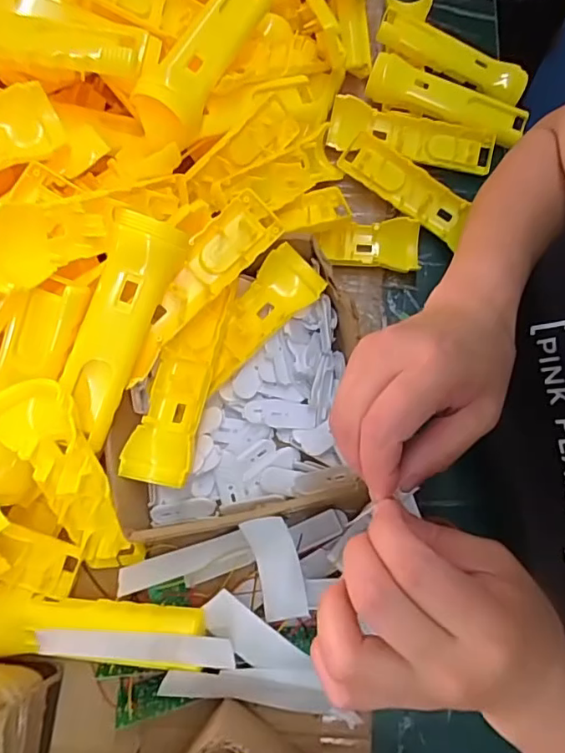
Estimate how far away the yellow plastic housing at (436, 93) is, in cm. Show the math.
Endpoints: (370, 72), (521, 135)
True size ≈ 16.8 cm
Size in pixels = √((521 - 370)² + (135 - 72)²) = 164 px
Focal length ≈ 540 px
Depth = focal length × true size / size in pixels = 540 × 16.8 / 164 = 55.3 cm
